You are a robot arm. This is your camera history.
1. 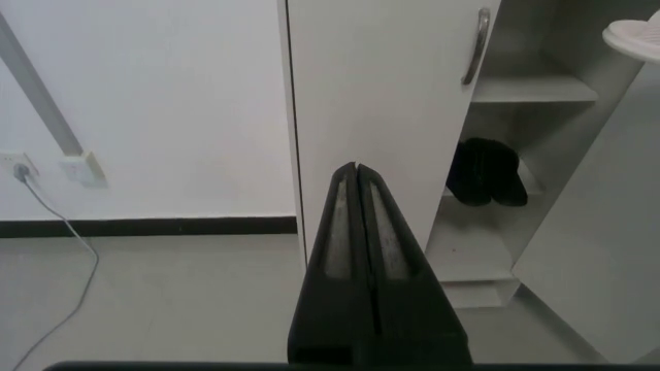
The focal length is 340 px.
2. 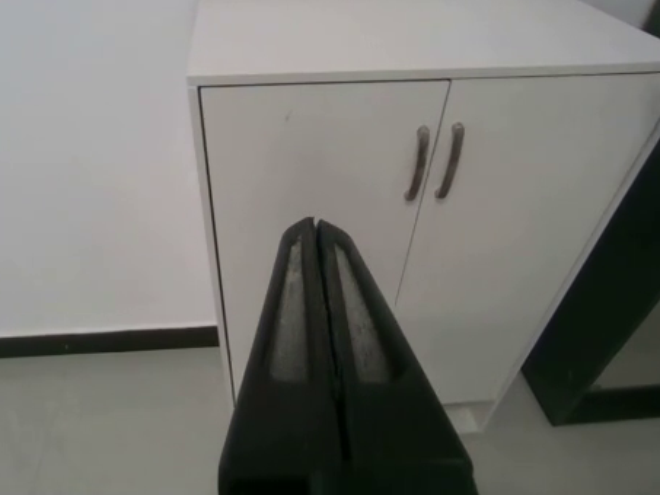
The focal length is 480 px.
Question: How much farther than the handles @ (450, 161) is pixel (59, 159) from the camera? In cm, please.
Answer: My estimate is 18.3 centimeters.

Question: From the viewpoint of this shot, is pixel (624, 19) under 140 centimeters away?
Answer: Yes

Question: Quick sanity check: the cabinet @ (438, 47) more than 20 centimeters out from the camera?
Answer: Yes

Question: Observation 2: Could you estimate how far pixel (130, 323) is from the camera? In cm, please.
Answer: That's 90.7 centimeters.

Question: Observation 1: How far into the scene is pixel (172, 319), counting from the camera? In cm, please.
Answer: Depth: 74.7 centimeters.

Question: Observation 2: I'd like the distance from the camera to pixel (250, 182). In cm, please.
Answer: Somewhere near 44.4 centimeters.

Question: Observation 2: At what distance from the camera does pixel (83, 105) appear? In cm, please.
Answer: 61.5 centimeters or so.

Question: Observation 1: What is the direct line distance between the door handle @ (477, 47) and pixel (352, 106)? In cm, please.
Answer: The distance is about 14.6 centimeters.

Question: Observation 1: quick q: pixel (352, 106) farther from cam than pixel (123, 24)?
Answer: No

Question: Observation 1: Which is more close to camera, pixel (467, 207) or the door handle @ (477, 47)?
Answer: The door handle @ (477, 47) sits closer.

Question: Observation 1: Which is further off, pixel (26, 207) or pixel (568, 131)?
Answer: Pixel (26, 207), I'd say.

